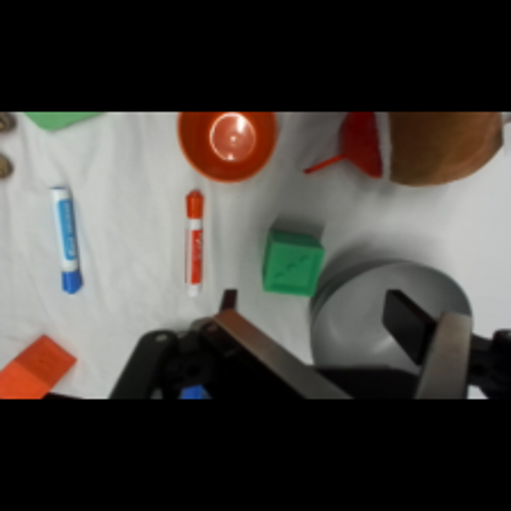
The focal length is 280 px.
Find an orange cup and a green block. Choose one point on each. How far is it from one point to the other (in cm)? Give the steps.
Orange cup: at (222, 147), depth ≈ 29.3 cm
Green block: at (293, 263), depth ≈ 28.0 cm
Offset across the image ≈ 14.4 cm
Depth offset = 29.3 - 28.0 = 1.3 cm
Straight-line distance = √(offset across the image² + depth offset²) = √(14.4² + 1.3²) = 14.5 cm
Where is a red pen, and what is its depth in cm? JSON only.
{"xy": [195, 201], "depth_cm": 29.8}
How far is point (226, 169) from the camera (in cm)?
27.5
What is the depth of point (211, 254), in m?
0.330
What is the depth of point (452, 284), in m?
0.303
